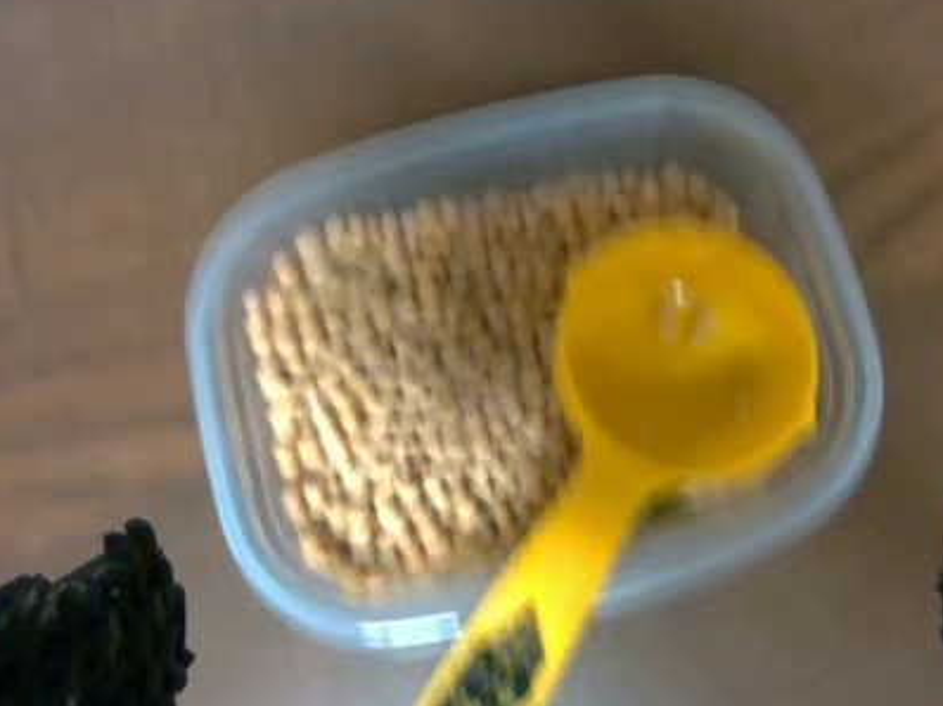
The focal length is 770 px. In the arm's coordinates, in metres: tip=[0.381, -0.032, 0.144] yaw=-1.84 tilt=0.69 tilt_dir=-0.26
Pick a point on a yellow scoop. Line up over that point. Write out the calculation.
Yellow scoop: at (683, 332)
Going straight down, the gripper lands at: (541, 564)
Error right in the image ≈ 0.036 m
Error up in the image ≈ 0.056 m
Image right, in the arm's axes = (cos(yaw), sin(yaw)) = (cos(-1.84), sin(-1.84)) = (-0.266, -0.964)
Image up, in the arm's axes = (-sin(yaw), cos(yaw)) = (0.964, -0.266)
Move = error right * image right + error up * image up = 0.036 * (-0.266, -0.964) + 0.056 * (0.964, -0.266) = (0.044, -0.050) m
Goal = tip + move = (0.381, -0.032) + (0.044, -0.050) = (0.425, -0.082) m
Distance to move = sqrt(0.044^2 + (-0.050)^2) = 0.067 m
Lined up before moving (within 0.02 m)? 0.067 >= 0.02, so no
